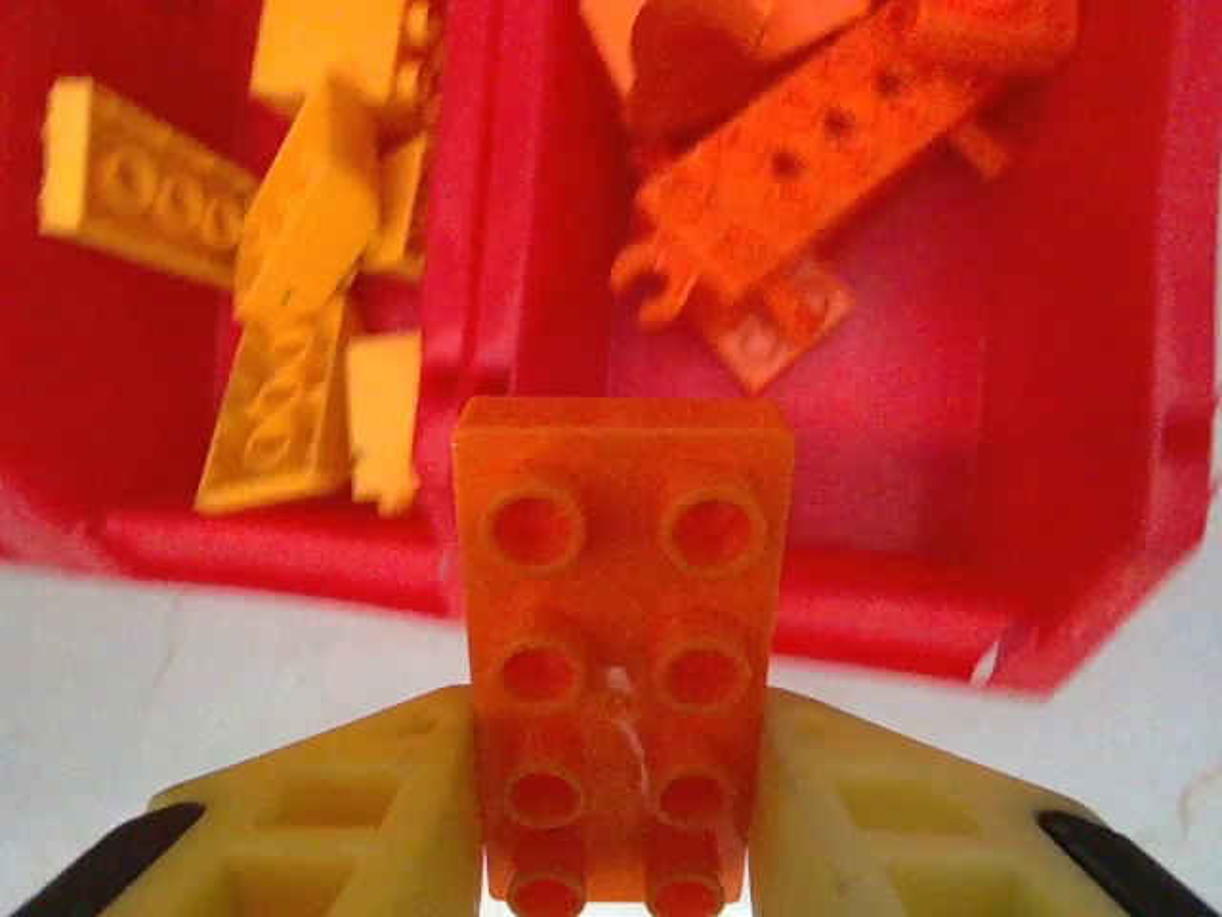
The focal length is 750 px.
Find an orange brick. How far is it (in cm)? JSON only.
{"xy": [621, 520], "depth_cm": 7.0}
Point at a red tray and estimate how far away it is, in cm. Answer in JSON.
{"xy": [1003, 421], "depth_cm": 17.5}
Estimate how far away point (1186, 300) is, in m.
0.115
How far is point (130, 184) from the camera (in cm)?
17.6
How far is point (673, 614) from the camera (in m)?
0.075
